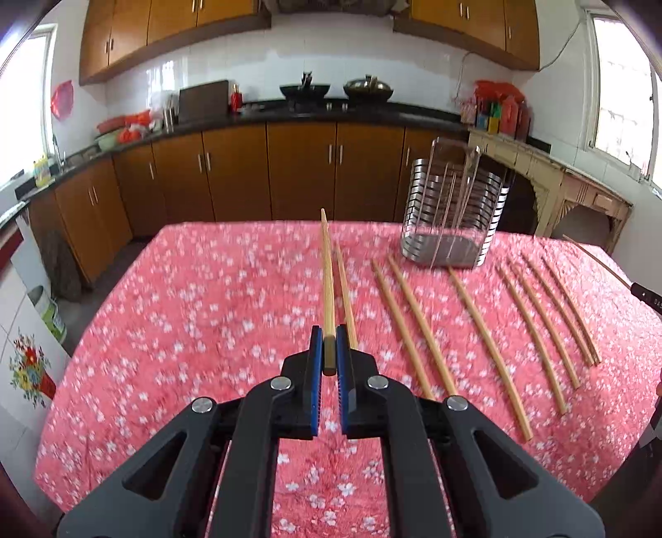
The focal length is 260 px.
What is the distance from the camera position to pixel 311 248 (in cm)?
35.8

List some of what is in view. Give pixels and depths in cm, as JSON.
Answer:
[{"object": "slatted steel holder", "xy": [453, 215], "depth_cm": 30.8}, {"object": "cloth", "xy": [207, 298], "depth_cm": 27.1}]

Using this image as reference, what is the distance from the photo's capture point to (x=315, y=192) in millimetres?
1385

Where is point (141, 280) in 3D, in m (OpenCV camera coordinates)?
(-0.261, 0.016, 0.284)

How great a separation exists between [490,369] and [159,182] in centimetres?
171.9

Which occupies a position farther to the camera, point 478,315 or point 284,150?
point 284,150

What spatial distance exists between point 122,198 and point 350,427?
1946 millimetres

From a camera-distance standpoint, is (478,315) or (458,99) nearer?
(478,315)

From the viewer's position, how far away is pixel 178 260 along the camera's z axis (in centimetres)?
32.4

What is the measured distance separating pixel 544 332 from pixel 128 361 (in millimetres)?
483

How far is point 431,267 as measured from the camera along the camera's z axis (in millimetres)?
326

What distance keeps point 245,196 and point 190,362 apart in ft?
4.332

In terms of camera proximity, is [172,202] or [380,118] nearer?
[380,118]

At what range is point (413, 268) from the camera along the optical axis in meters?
0.330

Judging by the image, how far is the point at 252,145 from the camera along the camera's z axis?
1194 mm

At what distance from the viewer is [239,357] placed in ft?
0.700

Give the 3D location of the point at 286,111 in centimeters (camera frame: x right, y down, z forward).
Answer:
(-25.7, -91.9, 126.9)

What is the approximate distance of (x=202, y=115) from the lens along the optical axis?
1.409 m
